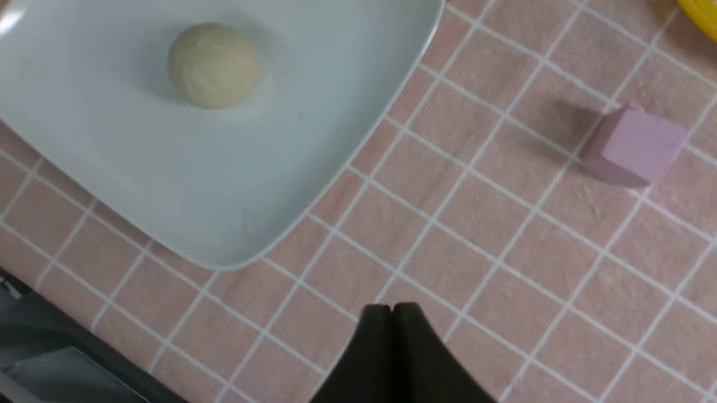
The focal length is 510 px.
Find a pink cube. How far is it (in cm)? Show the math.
Pixel: (636, 143)
Edges: (600, 126), (667, 168)
Apparent span = √((667 - 600)² + (168 - 126)²) = 79 px
Real span ≈ 4.3 cm
Depth = focal length · real span / apparent span = 510 · 4.3 / 79 = 27.8 cm
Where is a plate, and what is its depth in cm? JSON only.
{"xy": [213, 177], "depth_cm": 32.4}
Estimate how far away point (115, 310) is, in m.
0.33
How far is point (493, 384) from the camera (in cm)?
31.1
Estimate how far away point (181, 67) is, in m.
0.29
